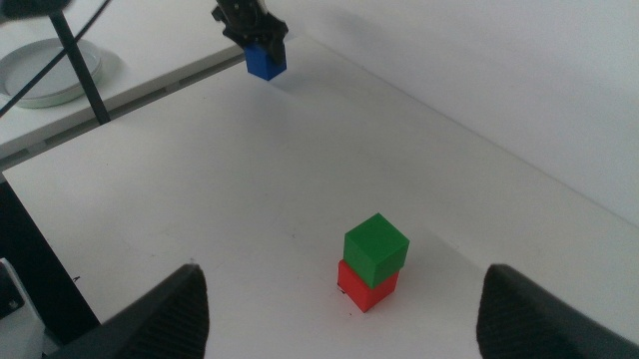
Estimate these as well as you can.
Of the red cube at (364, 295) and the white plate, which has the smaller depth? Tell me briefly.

The red cube is nearer the lens.

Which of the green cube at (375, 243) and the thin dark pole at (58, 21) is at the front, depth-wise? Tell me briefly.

The nearer one is the green cube.

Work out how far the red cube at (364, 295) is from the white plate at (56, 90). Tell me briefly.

Close to 25 inches.

